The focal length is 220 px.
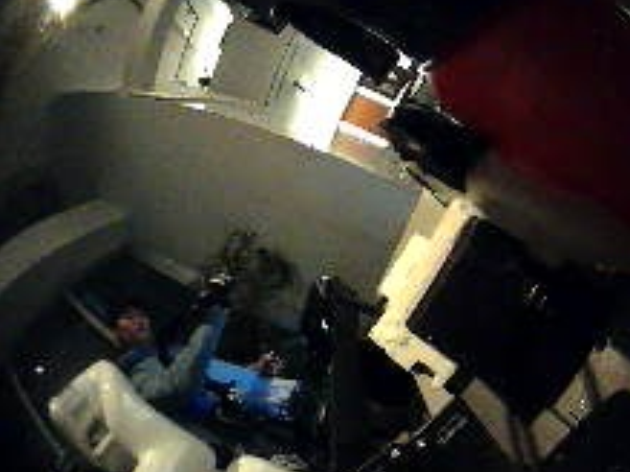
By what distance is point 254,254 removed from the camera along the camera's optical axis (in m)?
2.115

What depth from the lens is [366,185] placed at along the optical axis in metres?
1.704

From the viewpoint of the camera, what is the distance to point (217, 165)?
1.923m

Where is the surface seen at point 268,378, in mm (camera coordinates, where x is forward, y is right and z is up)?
(856, -228, -620)

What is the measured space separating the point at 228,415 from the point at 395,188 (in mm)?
1748

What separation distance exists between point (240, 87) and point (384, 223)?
3667 millimetres

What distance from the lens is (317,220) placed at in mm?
1883

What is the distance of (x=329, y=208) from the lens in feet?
6.000

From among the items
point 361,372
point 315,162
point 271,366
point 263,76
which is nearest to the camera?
point 361,372

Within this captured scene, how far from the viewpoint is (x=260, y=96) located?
348.4cm

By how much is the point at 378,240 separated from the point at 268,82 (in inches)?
134.18

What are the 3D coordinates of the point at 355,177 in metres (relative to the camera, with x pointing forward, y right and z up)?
(1.704, 0.311, 0.477)

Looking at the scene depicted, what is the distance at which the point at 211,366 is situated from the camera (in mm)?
747

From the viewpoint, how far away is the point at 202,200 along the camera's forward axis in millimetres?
2070

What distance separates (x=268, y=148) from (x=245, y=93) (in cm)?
266.2

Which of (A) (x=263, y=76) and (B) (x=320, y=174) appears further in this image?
(A) (x=263, y=76)

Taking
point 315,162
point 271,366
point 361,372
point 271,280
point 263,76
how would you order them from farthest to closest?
point 263,76
point 271,280
point 315,162
point 271,366
point 361,372

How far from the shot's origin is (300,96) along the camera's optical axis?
4.260 m

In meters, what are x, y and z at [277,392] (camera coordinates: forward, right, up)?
(0.795, -0.185, -0.653)

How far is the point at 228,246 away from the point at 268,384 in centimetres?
151.6

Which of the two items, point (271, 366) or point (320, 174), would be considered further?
point (320, 174)

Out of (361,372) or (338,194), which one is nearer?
(361,372)

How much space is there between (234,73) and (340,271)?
13.144 feet
